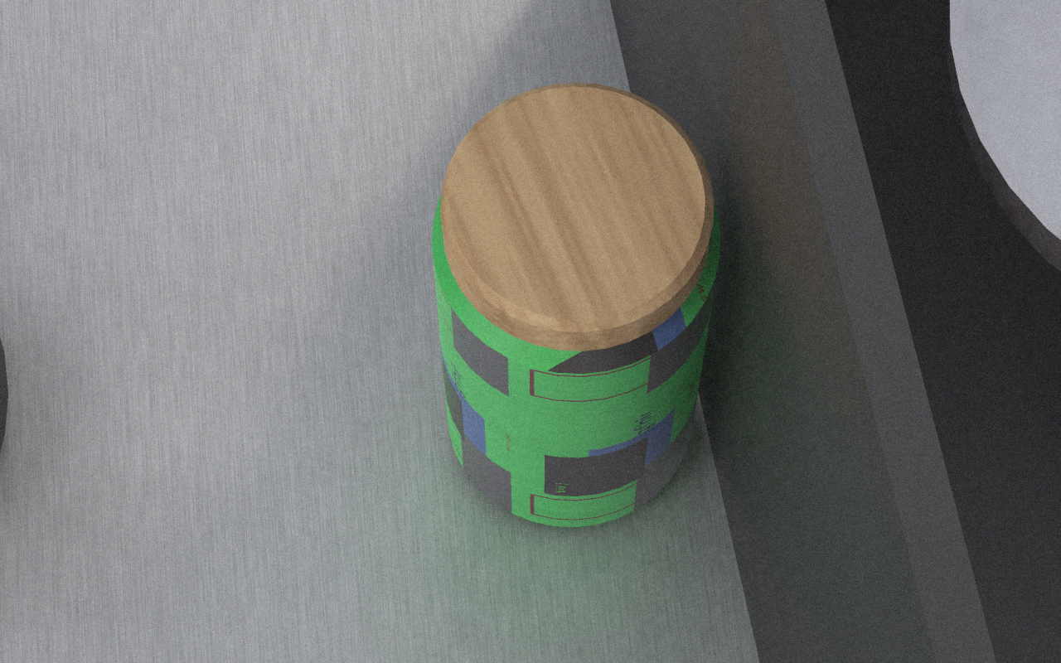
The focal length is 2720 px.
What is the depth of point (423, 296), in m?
0.717
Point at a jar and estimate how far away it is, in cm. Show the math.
Location: (574, 300)
Edges: (437, 304), (711, 304)
Apparent size = 711 - 437 = 274 px
Physical size ~ 6.0 cm
Distance = focal length * physical size / apparent size = 2720 * 6.0 / 274 = 59.6 cm
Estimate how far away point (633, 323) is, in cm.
57.1
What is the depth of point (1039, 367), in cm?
70.6
